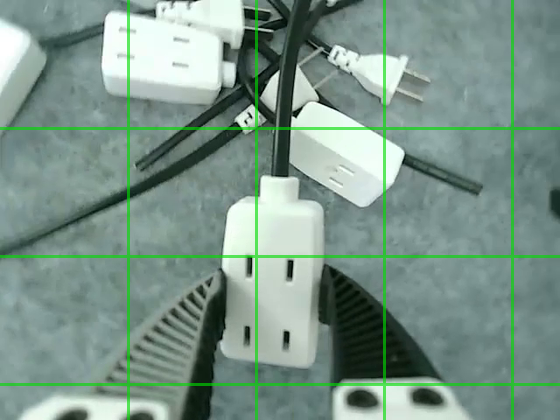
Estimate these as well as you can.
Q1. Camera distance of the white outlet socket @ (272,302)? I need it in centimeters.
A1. 12.6

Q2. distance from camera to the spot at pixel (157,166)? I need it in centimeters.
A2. 17.3

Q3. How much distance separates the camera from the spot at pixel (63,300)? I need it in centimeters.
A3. 16.6

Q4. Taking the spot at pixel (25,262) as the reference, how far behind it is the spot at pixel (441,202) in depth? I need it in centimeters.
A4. 2.8

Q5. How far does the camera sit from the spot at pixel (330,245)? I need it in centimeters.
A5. 18.7

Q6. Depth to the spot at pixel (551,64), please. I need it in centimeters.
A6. 19.3

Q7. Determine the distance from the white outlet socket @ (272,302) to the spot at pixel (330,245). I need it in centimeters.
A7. 6.8

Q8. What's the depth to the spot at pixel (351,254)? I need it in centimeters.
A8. 18.7

